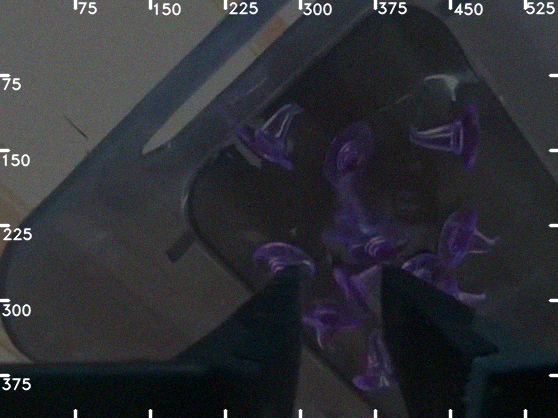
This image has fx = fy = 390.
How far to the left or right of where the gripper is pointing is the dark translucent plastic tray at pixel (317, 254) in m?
The side offset from the fingertips to the dark translucent plastic tray at pixel (317, 254) works out to 0.008 m to the left.
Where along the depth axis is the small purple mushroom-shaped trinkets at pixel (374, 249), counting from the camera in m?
The small purple mushroom-shaped trinkets at pixel (374, 249) lie at roughly 0.160 m from the camera.
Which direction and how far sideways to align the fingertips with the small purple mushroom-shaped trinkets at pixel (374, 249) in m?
The off-center distance of the small purple mushroom-shaped trinkets at pixel (374, 249) from the gripper centerline is 0.016 m to the right.
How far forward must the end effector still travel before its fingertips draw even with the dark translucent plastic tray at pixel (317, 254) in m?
Looking down the gripper's axis, the fingertips are behind the dark translucent plastic tray at pixel (317, 254) by 0.049 m.
